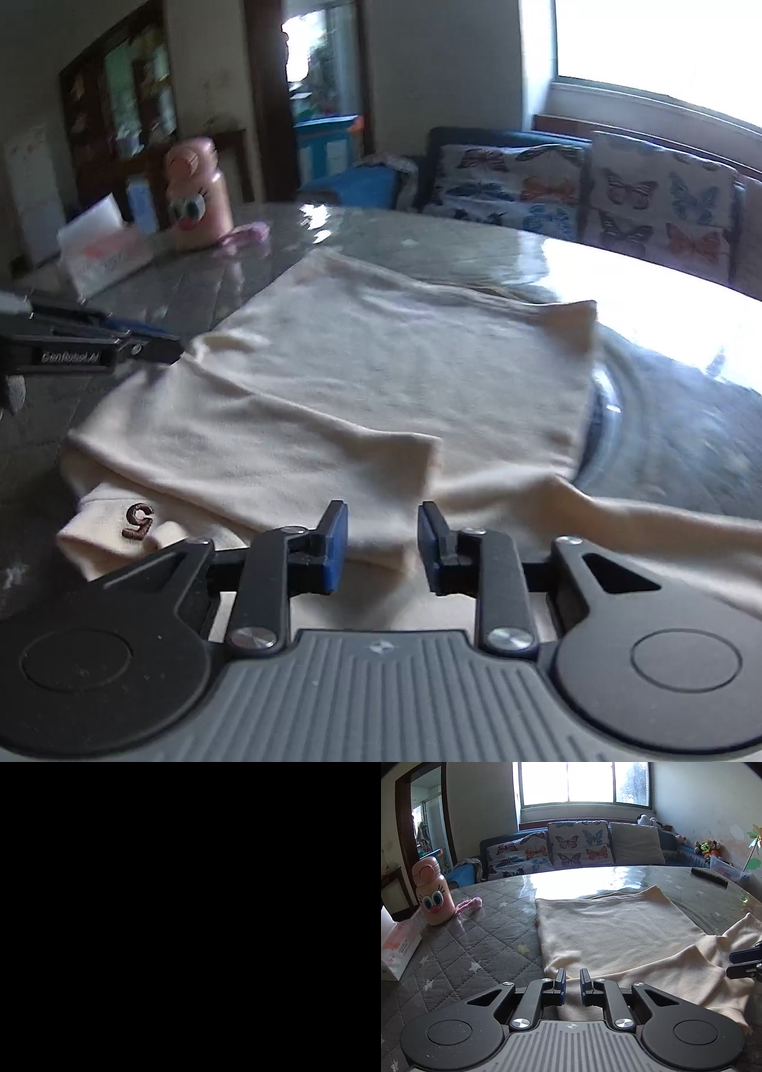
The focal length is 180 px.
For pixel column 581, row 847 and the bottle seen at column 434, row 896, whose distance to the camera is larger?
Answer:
pixel column 581, row 847
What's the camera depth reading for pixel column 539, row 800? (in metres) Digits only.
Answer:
2.045
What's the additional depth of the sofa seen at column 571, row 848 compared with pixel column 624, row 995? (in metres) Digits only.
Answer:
1.504
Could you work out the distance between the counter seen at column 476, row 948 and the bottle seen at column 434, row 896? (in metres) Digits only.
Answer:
0.170
